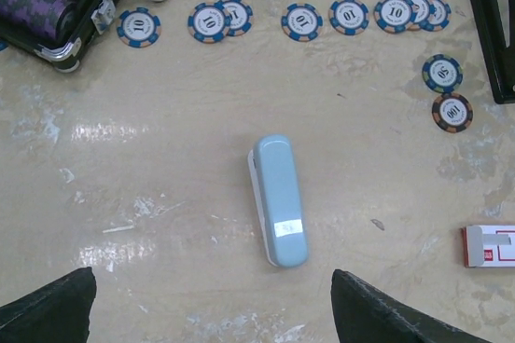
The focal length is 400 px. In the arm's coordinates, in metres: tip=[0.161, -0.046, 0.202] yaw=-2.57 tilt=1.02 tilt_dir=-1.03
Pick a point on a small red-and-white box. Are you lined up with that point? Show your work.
Small red-and-white box: pixel (501, 246)
Spot straight below the gripper: (210, 282)
Offset right in the image ≈ 0.255 m
Offset up in the image ≈ 0.032 m
Image right, in the arm's axes = (cos(yaw), sin(yaw)) = (cos(-2.57), sin(-2.57)) = (-0.841, -0.541)
Image up, in the arm's axes = (-sin(yaw), cos(yaw)) = (0.541, -0.841)
Move = offset right · image right + offset up · image up = 0.255 · (-0.841, -0.541) + 0.032 · (0.541, -0.841) = (-0.197, -0.165) m
Target = tip + move = (0.161, -0.046) + (-0.197, -0.165) = (-0.036, -0.211) m
Length of the move = √((-0.197)² + (-0.165)²) = 0.257 m
Lined up (within 0.02 m)? 0.257 ≥ 0.02, so no
